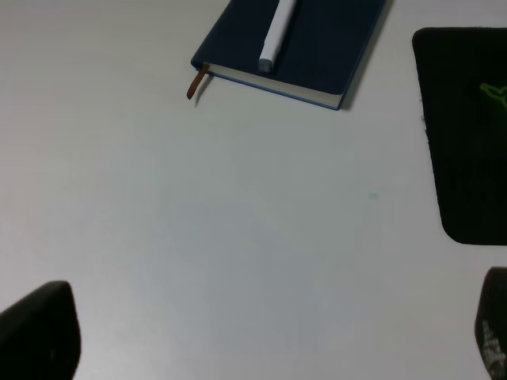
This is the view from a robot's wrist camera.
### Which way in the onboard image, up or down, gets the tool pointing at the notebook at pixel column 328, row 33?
up

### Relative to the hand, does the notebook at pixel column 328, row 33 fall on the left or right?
right

